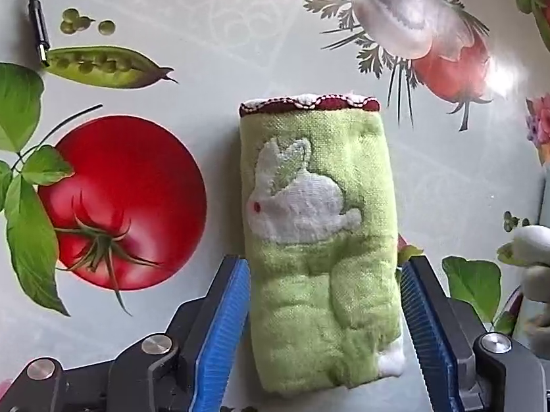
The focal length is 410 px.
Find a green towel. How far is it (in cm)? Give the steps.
Position in the image: (315, 160)
Endpoints: (245, 249), (397, 239)
Size in the image = sqrt((397 - 245)**2 + (249 - 239)**2) = 152 px
Actual size ~ 5.5 cm
Distance from the camera = focal length * actual size / size in the image = 410 * 5.5 / 152 = 14.8 cm
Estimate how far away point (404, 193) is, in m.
0.19
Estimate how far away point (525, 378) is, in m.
0.06
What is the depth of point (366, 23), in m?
0.20
